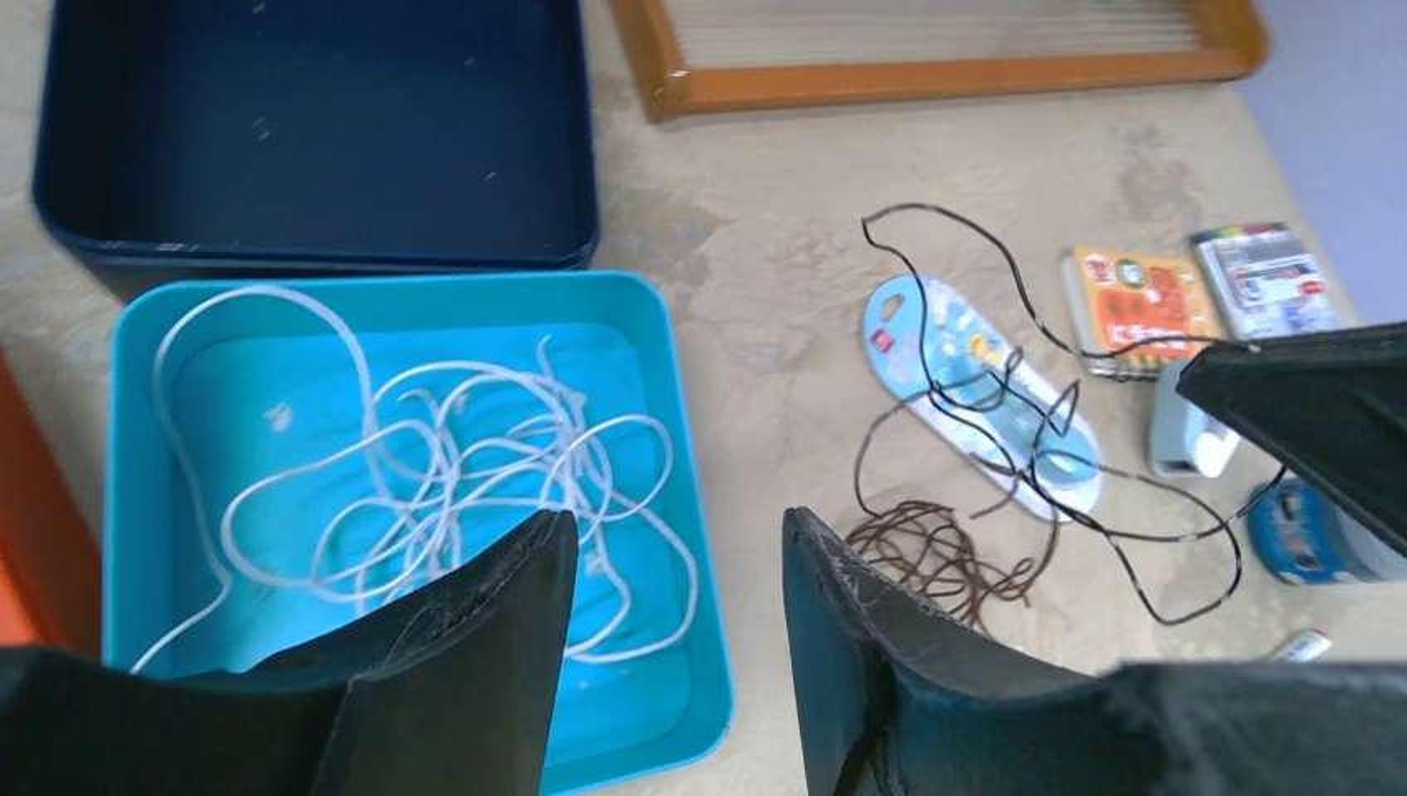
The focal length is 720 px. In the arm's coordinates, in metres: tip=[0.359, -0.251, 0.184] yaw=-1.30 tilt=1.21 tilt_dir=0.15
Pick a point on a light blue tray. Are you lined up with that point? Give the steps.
Light blue tray: pixel (256, 360)
Spot straight below the gripper: (568, 597)
Offset right in the picture ≈ -0.131 m
Offset up in the picture ≈ 0.085 m
Picture right, in the arm's axes = (cos(yaw), sin(yaw)) = (cos(-1.30), sin(-1.30)) = (0.267, -0.964)
Picture up, in the arm's axes = (-sin(yaw), cos(yaw)) = (0.964, 0.267)
Move = offset right · picture right + offset up · picture up = -0.131 · (0.267, -0.964) + 0.085 · (0.964, 0.267) = (0.047, 0.149) m
Target = tip + move = (0.359, -0.251) + (0.047, 0.149) = (0.406, -0.102) m
Distance to move = √(0.047² + 0.149²) = 0.156 m
Lined up (within 0.02 m)? 0.156 ≥ 0.02, so no
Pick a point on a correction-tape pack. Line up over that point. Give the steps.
Correction-tape pack: pixel (964, 347)
Spot straight below the gripper: (568, 597)
Offset right in the picture ≈ 0.208 m
Offset up in the picture ≈ 0.141 m
Picture right, in the arm's axes = (cos(yaw), sin(yaw)) = (cos(-1.30), sin(-1.30)) = (0.267, -0.964)
Picture up, in the arm's axes = (-sin(yaw), cos(yaw)) = (0.964, 0.267)
Move = offset right · picture right + offset up · picture up = 0.208 · (0.267, -0.964) + 0.141 · (0.964, 0.267) = (0.191, -0.163) m
Target = tip + move = (0.359, -0.251) + (0.191, -0.163) = (0.550, -0.414) m
Distance to move = √(0.191² + (-0.163)²) = 0.251 m
Lined up to begin with (within 0.02 m)? 0.251 ≥ 0.02, so no
